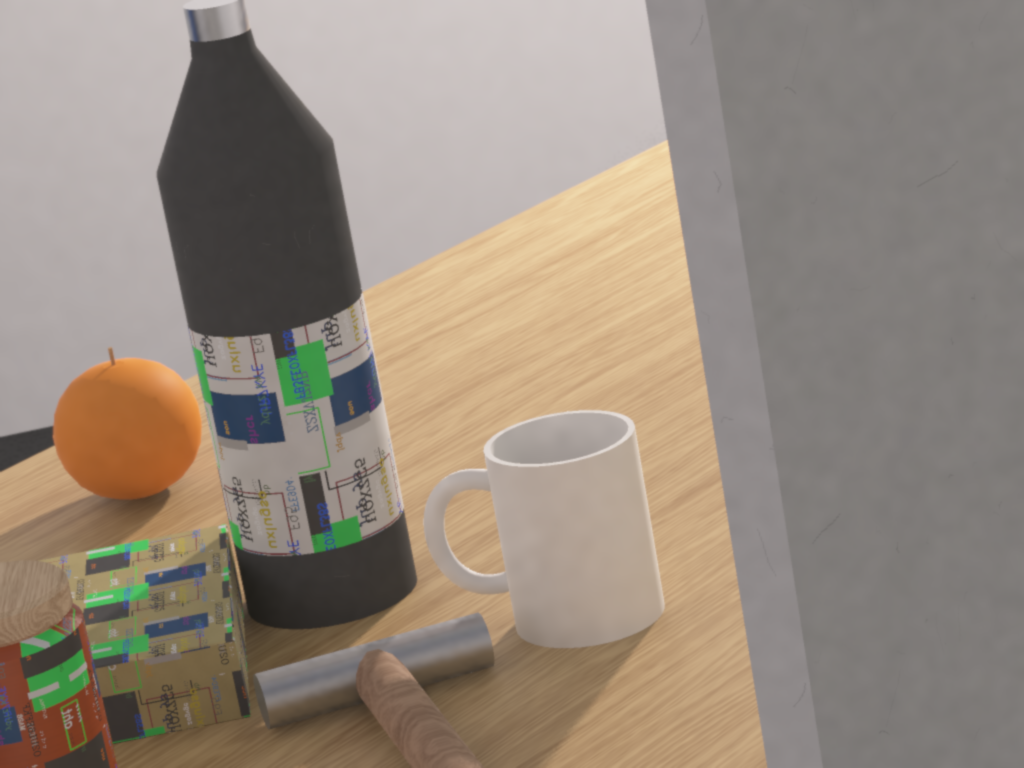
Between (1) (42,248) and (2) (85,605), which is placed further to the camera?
(1) (42,248)

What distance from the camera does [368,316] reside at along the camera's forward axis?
215.2 cm

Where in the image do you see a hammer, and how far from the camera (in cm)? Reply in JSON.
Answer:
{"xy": [387, 687], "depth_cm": 151.4}

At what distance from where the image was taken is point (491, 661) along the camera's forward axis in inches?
61.72

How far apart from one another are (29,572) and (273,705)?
0.153 m

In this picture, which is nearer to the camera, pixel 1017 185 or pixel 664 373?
pixel 1017 185

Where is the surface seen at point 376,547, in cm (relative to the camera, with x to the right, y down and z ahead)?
(-6.7, 8.1, 166.0)

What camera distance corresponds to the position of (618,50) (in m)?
4.643

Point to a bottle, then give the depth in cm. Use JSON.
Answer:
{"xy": [280, 337], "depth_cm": 161.3}

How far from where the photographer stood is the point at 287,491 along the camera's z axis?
64.51 inches

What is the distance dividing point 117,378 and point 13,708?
473 millimetres

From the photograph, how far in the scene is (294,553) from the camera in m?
1.649

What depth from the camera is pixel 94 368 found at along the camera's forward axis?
1.882m

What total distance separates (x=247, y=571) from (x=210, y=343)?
0.405ft

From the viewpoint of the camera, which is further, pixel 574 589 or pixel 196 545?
pixel 196 545

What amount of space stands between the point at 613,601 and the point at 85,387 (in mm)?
417

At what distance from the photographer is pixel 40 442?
4.612 metres

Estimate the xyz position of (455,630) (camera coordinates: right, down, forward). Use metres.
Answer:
(-0.026, 0.115, 1.564)

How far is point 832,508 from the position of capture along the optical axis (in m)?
0.941
